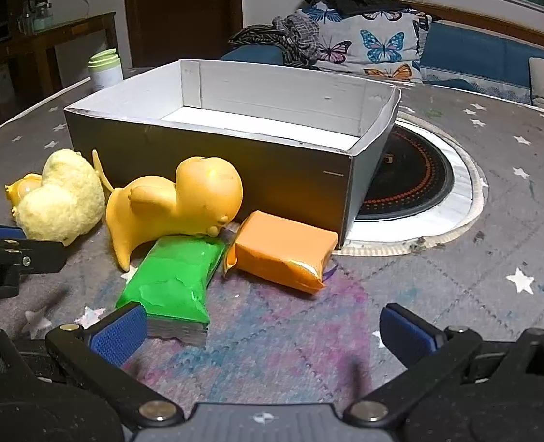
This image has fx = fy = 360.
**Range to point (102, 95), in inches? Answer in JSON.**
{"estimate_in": 12.8}

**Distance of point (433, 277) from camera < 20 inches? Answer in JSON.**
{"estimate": true}

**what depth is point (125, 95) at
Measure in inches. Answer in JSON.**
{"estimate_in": 14.1}

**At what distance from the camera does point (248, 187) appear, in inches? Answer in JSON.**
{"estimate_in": 9.4}

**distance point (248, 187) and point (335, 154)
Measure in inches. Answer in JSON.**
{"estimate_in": 2.6}

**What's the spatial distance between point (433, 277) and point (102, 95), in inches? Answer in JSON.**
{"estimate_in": 13.5}

